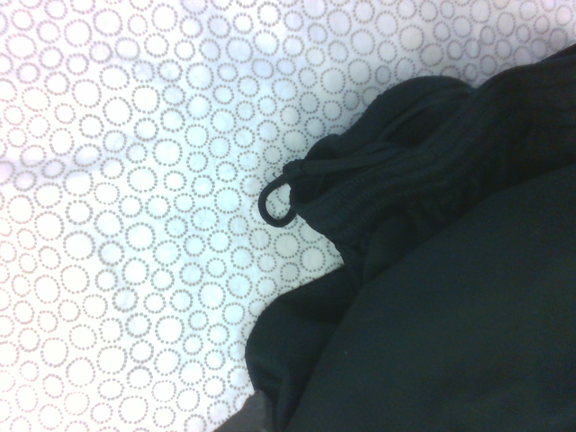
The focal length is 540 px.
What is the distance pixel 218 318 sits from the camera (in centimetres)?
35.4

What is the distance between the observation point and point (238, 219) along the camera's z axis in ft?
1.170

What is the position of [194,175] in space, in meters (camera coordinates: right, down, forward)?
(-0.061, -0.023, 0.352)

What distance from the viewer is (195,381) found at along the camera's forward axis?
0.353 metres

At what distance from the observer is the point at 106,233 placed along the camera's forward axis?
34.4 centimetres

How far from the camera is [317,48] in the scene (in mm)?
365

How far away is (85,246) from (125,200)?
0.037 metres

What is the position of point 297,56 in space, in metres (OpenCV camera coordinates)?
(0.005, -0.103, 0.363)

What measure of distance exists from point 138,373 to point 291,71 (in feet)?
0.718

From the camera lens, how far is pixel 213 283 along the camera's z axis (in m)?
0.353

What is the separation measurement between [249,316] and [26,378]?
0.464 ft

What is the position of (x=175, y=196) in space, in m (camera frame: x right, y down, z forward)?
(-0.073, -0.009, 0.350)

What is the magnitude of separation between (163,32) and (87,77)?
5.5 centimetres

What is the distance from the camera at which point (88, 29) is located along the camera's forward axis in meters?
0.343

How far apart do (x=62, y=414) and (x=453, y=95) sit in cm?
31.1

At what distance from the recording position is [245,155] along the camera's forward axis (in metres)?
0.359

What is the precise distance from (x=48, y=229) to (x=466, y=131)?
0.843ft

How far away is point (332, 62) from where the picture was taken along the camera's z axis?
1.205 ft
